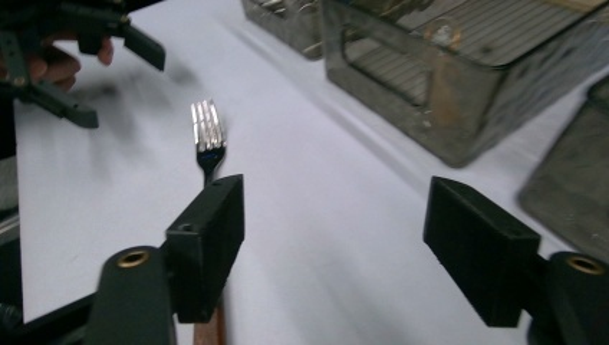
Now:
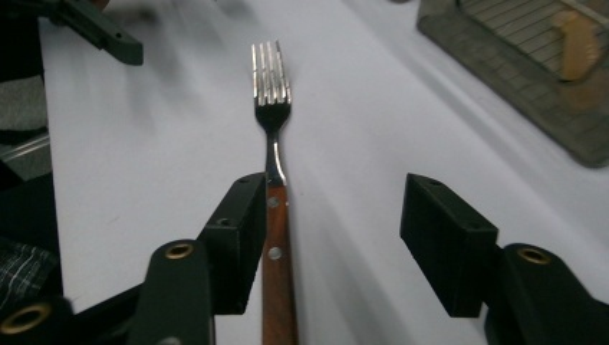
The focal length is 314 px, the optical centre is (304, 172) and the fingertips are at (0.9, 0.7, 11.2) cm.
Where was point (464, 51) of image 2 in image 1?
[360, 92]
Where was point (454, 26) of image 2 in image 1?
[351, 75]
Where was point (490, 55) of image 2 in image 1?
[378, 94]
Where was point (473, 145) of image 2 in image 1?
[370, 162]
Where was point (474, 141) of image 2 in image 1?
[371, 159]
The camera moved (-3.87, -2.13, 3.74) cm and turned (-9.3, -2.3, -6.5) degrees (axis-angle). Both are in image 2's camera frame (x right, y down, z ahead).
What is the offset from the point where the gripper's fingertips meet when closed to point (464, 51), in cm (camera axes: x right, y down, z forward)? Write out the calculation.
Match in image 1: (360, 92)
Lens distortion: small
Without the rotation = (360, 92) rotated by (9.3, 2.3, 6.5) degrees = (389, 42)
Parallax in x = 389 - 464 = -75 px
Pixels from centre = 389 - 304 = 85 px
Depth = (focal length * move right - pixels from centre * move ahead) / parallax = (314 * (-3.87) - 85 * 3.74) / (-75) = (-1215.18 - 317.9) / (-75) = -1533.08 / (-75) = 20.4 cm
Right of the camera: about 10.5 cm
Down from the camera: about -8.0 cm
From the fingertips = (right, down, depth) - fingertips = (10.5, -8.0, 20.4) - (0.9, 0.7, 11.2) = (9.6, -8.7, 9.2) cm
Would the fingertips close on that exact spot? no
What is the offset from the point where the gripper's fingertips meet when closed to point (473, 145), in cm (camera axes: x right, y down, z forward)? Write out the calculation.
Match in image 1: (370, 162)
Lens distortion: small
Without the rotation = (370, 162) rotated by (9.3, 2.3, 6.5) degrees = (388, 119)
Parallax in x = 388 - 473 = -85 px
Pixels from centre = 388 - 304 = 84 px
Depth = (focal length * move right - pixels from centre * move ahead) / parallax = (314 * (-3.87) - 84 * 3.74) / (-85) = (-1215.18 - 314.16) / (-85) = -1529.34 / (-85) = 18.0 cm
Right of the camera = (x - centre x) * depth / focal length = (473 - 304) * 18.0 / 314 = 9.7 cm
Down from the camera = (y - centre y) * depth / focal length = (145 - 172) * 18.0 / 314 = -1.5 cm
From the fingertips = (right, down, depth) - fingertips = (9.7, -1.5, 18.0) - (0.9, 0.7, 11.2) = (8.8, -2.2, 6.8) cm
Would the fingertips close on that exact spot? no
